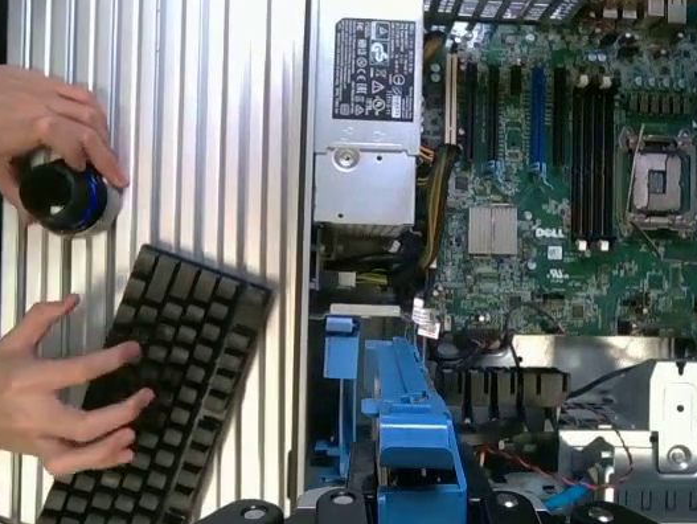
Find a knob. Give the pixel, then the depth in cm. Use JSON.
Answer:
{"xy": [61, 192], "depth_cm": 43.5}

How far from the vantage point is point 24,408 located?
389 millimetres

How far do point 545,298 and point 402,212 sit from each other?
213 mm

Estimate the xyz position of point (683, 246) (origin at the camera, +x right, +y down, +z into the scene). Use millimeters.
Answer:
(312, -14, 469)

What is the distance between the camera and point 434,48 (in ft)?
1.336

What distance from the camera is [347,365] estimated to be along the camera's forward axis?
332 millimetres

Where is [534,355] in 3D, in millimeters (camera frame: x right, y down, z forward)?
(173, 86, 475)

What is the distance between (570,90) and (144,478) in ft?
1.696

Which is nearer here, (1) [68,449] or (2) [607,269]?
(1) [68,449]

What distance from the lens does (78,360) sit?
0.401 m

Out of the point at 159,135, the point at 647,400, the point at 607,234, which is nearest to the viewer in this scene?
the point at 647,400

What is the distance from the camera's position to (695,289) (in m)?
0.470

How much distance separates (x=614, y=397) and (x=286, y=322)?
0.984 feet

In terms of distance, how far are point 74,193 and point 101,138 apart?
0.064m

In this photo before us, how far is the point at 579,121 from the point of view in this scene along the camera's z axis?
18.46 inches

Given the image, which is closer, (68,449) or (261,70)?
(68,449)

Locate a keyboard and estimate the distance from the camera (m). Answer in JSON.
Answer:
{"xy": [151, 413], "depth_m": 0.456}

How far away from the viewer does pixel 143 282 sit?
0.458m

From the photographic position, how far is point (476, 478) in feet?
0.406

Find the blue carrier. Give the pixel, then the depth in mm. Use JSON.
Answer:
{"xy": [414, 457], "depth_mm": 122}
